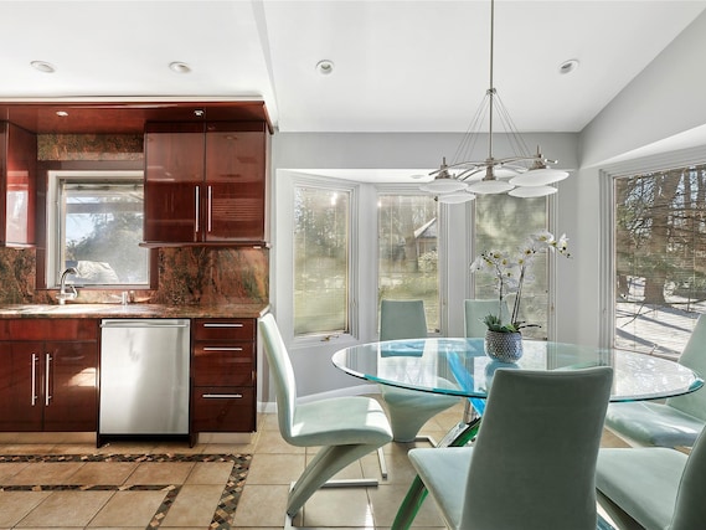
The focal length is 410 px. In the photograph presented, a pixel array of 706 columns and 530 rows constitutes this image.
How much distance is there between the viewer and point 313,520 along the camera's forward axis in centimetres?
199

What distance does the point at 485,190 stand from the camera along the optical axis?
6.58ft

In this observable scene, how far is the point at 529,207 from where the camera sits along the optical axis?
12.2 feet

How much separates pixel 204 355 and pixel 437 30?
262cm

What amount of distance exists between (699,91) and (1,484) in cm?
461

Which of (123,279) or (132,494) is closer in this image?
(132,494)

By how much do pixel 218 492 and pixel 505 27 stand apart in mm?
3215

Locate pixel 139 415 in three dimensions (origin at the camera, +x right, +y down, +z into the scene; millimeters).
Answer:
(-1462, 1030, 2789)

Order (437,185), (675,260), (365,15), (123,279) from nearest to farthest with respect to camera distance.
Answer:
1. (437,185)
2. (365,15)
3. (675,260)
4. (123,279)

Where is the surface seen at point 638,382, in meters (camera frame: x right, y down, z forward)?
(1.21, 0.50, 1.70)

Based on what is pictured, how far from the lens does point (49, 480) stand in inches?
93.4

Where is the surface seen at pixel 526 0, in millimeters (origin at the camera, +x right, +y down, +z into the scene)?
(993, -1509, 2307)

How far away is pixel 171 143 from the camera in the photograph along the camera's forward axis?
3068 mm

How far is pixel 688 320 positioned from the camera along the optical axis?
2835 mm

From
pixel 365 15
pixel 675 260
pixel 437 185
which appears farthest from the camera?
pixel 675 260

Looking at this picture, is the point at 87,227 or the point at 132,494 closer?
the point at 132,494

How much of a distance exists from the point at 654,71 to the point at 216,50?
9.25ft

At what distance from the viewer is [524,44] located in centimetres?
261

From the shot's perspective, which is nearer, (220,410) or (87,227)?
(220,410)

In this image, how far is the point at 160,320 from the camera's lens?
110 inches

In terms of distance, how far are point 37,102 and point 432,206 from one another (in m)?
3.18

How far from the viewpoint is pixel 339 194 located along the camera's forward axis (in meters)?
3.83

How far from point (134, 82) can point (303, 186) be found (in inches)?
57.7
